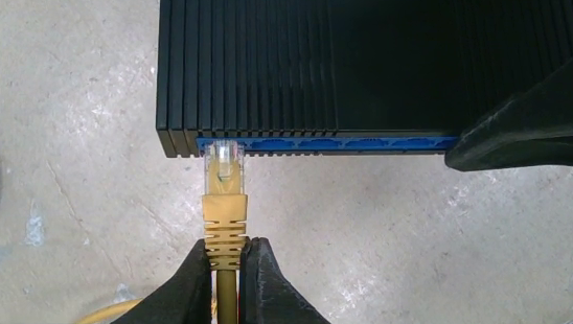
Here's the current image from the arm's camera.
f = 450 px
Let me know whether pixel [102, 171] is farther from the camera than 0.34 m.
nope

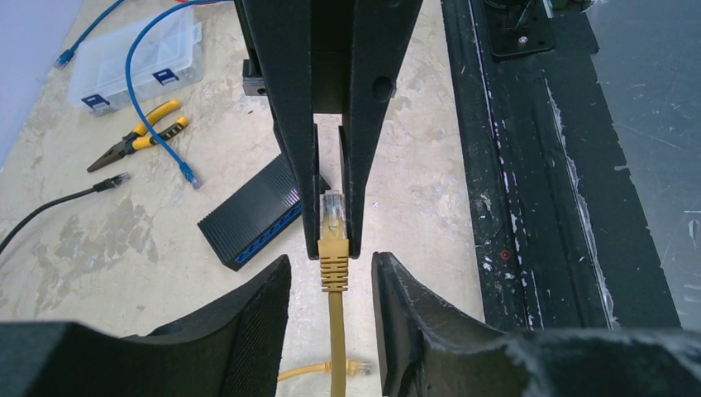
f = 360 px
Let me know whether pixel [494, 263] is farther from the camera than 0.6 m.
nope

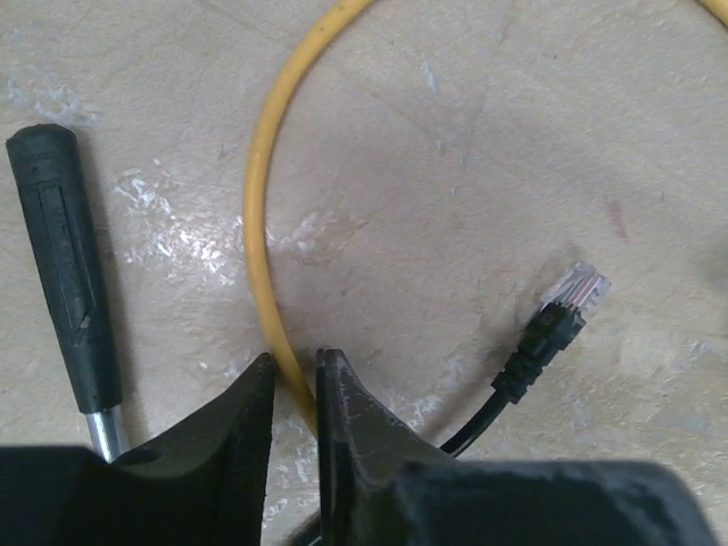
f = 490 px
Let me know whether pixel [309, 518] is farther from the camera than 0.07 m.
yep

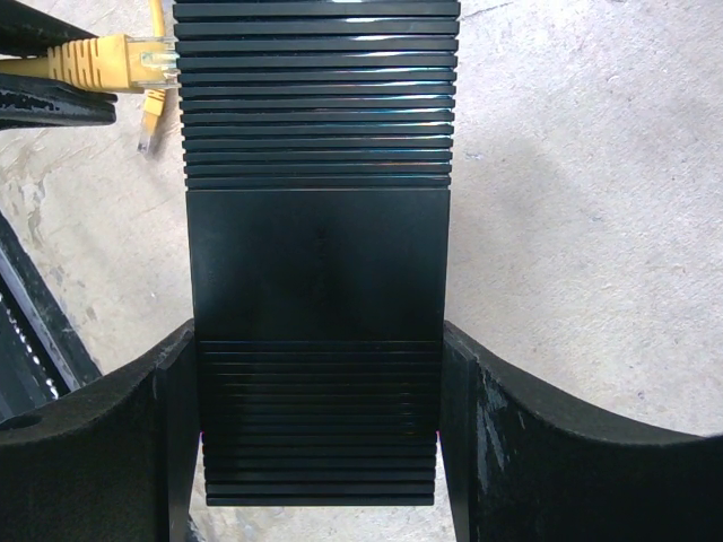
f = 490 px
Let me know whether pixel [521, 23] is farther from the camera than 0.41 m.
nope

